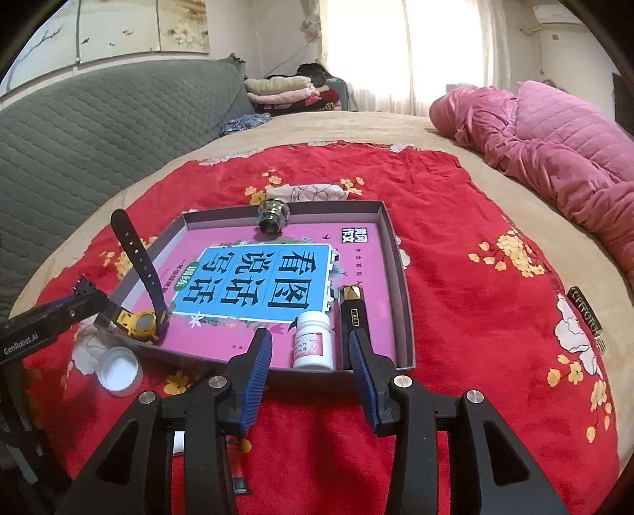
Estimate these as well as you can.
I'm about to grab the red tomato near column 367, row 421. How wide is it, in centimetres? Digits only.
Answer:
No red tomato visible
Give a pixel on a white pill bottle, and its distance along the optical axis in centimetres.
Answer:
column 315, row 341, 16.2 cm
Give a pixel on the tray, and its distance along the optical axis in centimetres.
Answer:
column 400, row 277, 20.2 cm
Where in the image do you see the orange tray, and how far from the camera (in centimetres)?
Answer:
Not in this picture
